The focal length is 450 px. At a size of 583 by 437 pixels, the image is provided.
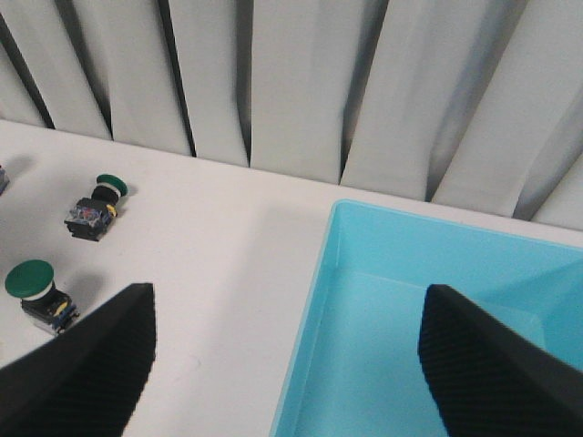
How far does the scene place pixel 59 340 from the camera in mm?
83

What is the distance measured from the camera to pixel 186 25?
0.452 metres

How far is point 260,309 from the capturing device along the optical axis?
0.467m

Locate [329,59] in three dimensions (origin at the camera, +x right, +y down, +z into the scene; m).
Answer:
(0.041, -0.148, 0.449)

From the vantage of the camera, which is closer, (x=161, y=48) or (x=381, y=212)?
(x=381, y=212)

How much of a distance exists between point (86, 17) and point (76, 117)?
0.161 m

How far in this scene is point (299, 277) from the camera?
49.6cm

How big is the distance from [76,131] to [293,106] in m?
0.341

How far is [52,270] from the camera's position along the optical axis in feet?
1.308

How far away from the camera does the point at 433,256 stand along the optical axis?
44.9 cm

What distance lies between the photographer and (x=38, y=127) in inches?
25.70

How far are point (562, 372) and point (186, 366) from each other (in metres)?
0.396

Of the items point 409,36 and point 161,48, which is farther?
point 161,48

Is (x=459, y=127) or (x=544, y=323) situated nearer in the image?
(x=544, y=323)

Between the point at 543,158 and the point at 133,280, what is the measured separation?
18.51 inches

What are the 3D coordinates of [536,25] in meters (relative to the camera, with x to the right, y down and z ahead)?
(0.209, -0.154, 0.380)

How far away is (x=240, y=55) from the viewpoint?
488mm

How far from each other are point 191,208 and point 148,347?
46.2cm

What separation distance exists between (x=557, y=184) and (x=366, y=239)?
0.828 ft

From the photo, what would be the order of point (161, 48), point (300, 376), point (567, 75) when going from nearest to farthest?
point (300, 376), point (567, 75), point (161, 48)

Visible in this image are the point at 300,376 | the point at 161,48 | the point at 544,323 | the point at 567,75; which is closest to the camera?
the point at 300,376

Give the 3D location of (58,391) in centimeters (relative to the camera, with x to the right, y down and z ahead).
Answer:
(-3.5, 2.8, 6.9)

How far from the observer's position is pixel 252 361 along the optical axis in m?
0.428
